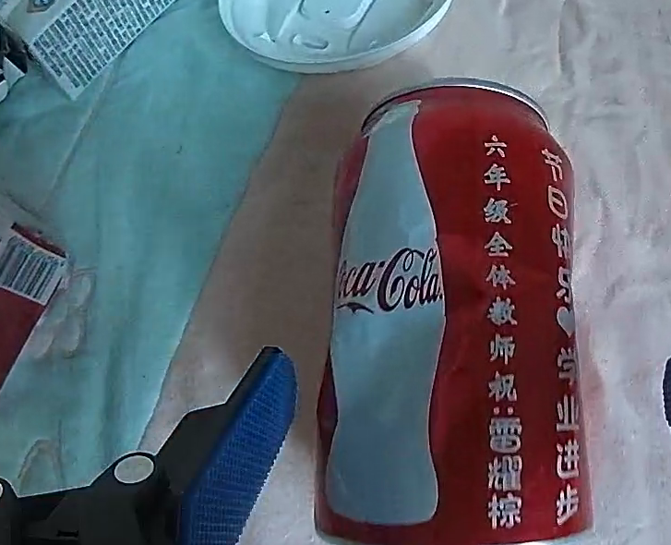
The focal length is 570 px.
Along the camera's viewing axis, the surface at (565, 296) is 11.0 centimetres out.
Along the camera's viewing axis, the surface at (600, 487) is 14.5 centimetres out.
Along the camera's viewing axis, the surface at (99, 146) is 21.7 centimetres out.
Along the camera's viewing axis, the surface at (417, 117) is 12.5 centimetres out.
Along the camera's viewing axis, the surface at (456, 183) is 11.6 centimetres out.
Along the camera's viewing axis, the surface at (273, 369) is 11.4 centimetres out.
